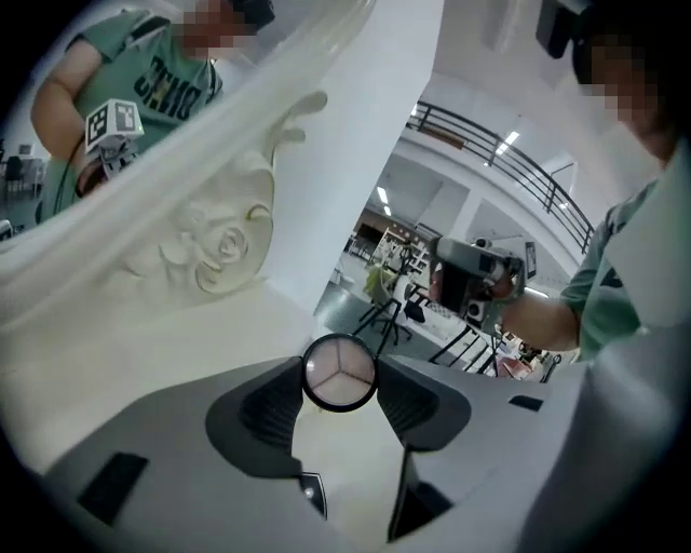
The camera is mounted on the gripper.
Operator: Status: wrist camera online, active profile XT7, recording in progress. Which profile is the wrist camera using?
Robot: Profile XT7
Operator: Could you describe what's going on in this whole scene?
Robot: A gripper's two dark-padded jaws hold a small round case with a black rim and three sections, in front of a pale, ornately carved piece of furniture. A person in a green shirt appears at the upper left, seemingly in a mirror, and a person is also at the right holding a handheld device. Behind them is a bright indoor space with an upper railing, chairs and cluttered tables.
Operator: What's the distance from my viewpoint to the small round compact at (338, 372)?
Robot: Approximately 3 inches.
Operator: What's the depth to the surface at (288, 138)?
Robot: Estimated at 6 inches.
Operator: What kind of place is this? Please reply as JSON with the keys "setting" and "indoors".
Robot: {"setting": "large workspace with a railed upper level", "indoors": true}
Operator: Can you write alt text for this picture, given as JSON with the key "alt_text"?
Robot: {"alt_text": "Fisheye view of gripper jaws holding a round three-section case near a carved cream-coloured surface, with a person in green nearby"}
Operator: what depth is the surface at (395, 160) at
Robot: The surface at (395, 160) sits about 94 inches away.
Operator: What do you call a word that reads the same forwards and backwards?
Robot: It is called a palindrome.
